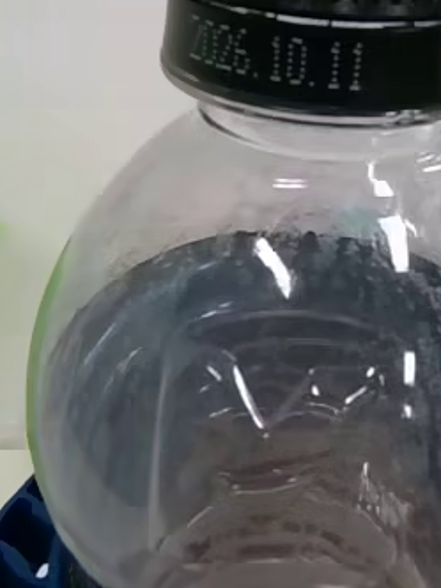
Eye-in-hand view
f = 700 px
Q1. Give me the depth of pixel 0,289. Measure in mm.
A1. I'd estimate 543 millimeters.

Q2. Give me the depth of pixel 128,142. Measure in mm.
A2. I'd estimate 529 millimeters.

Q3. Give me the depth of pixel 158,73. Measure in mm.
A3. I'd estimate 512 millimeters.

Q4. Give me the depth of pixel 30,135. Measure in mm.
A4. I'd estimate 497 millimeters.

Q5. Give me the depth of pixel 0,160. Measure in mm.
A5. I'd estimate 497 millimeters.

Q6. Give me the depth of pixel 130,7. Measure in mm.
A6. I'd estimate 481 millimeters.

